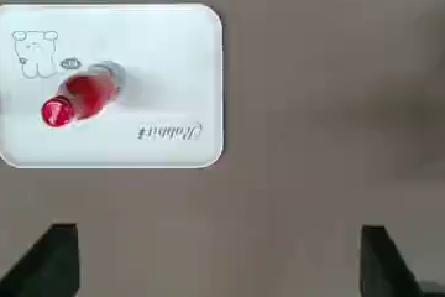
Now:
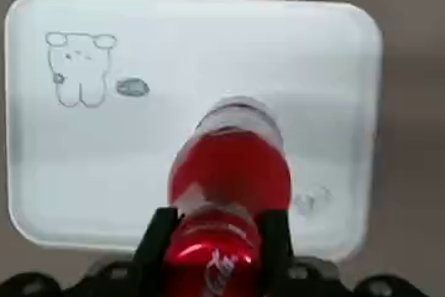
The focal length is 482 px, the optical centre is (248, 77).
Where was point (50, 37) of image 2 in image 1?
[15, 34]
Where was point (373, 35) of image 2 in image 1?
[216, 21]
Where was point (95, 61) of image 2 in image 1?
[45, 48]
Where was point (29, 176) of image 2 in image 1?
[7, 124]
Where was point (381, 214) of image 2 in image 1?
[235, 137]
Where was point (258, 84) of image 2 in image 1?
[149, 57]
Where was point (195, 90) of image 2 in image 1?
[110, 63]
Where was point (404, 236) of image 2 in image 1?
[251, 150]
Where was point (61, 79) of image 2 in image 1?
[24, 61]
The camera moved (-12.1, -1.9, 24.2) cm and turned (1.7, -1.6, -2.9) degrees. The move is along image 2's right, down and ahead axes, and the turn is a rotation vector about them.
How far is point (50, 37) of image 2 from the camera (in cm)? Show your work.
In image 1: (15, 34)
Lens distortion: small
Without the rotation = (15, 34) rotated by (-1.7, 1.6, 2.9) degrees = (34, 38)
Parallax in x = 34 - 50 = -16 px
Pixels from centre = 34 - 248 = -214 px
Depth = (focal length × move right - pixels from centre × move ahead) / parallax = (482 × (-12.1) - (-214) × 24.2) / (-16) = (-5832.2 - (-5178.8)) / (-16) = -653.4 / (-16) = 40.8 cm
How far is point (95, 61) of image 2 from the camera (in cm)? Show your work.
In image 1: (45, 48)
Lens distortion: small
Without the rotation = (45, 48) rotated by (-1.7, 1.6, 2.9) degrees = (62, 53)
Parallax in x = 62 - 95 = -33 px
Pixels from centre = 62 - 248 = -186 px
Depth = (focal length × move right - pixels from centre × move ahead) / parallax = (482 × (-12.1) - (-186) × 24.2) / (-33) = (-5832.2 - (-4501.2)) / (-33) = -1331 / (-33) = 40.3 cm
